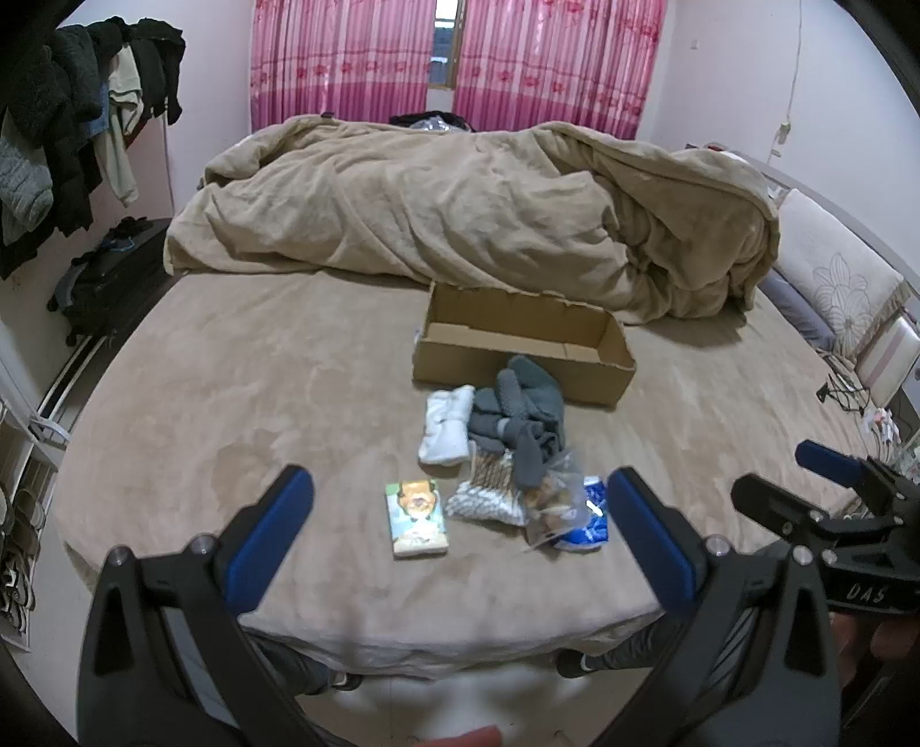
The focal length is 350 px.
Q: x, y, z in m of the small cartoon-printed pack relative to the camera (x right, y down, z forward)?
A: [-0.033, 0.122, 0.276]
